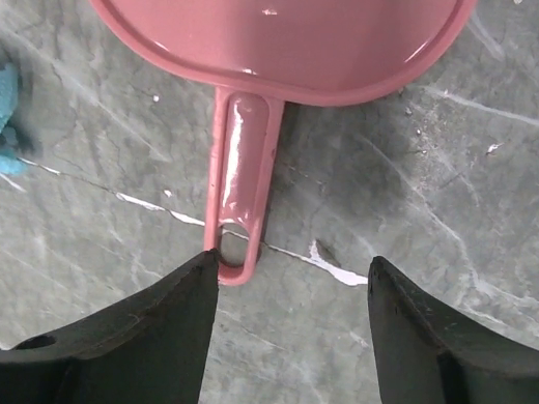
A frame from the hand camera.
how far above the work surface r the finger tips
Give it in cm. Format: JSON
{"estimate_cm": 2.8}
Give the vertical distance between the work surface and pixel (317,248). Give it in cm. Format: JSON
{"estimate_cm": 0.0}
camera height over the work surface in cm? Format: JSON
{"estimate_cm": 14.9}
